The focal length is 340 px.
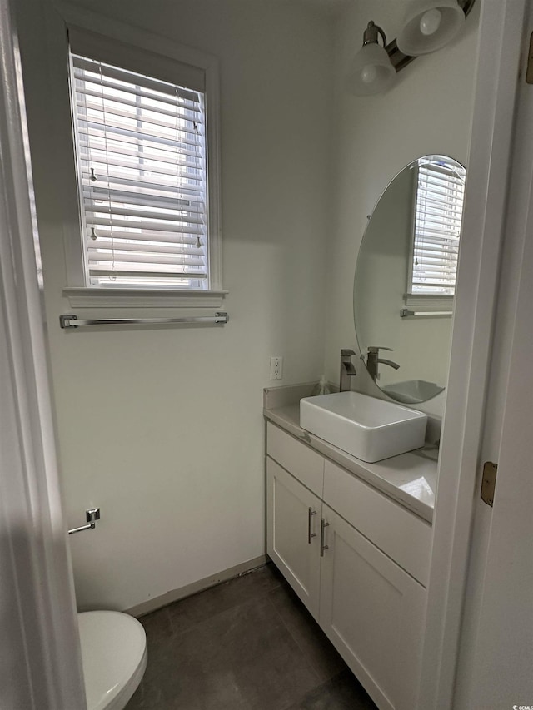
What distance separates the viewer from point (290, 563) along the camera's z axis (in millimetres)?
1672

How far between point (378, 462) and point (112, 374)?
42.5 inches

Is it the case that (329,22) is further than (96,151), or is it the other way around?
(329,22)

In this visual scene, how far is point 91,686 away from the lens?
3.30 feet

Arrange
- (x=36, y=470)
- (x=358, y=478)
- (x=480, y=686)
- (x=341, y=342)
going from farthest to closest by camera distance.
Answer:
(x=341, y=342)
(x=358, y=478)
(x=480, y=686)
(x=36, y=470)

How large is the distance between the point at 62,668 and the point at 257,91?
195 cm

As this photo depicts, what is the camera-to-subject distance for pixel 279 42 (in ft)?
5.08

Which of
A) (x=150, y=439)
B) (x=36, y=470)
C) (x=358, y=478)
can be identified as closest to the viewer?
(x=36, y=470)

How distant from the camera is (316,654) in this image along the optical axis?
143 centimetres

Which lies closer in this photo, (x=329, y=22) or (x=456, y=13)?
(x=456, y=13)

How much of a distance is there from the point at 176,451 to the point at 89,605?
74cm

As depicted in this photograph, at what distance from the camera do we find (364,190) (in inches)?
63.6

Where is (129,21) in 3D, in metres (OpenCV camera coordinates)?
(-0.50, -1.22, 1.26)

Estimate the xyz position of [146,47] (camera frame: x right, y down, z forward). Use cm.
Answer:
(-45, -116, 129)

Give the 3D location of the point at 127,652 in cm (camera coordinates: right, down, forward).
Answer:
(-46, 98, 112)

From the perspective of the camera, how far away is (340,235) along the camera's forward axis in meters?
1.76

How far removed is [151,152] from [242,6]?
753 mm

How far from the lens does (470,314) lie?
0.66 m

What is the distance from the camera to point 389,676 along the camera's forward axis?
1.09 m

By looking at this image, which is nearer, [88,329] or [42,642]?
[42,642]

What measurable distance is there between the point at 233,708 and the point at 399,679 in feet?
2.07

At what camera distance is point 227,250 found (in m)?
1.56

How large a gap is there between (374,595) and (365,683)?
1.14 feet
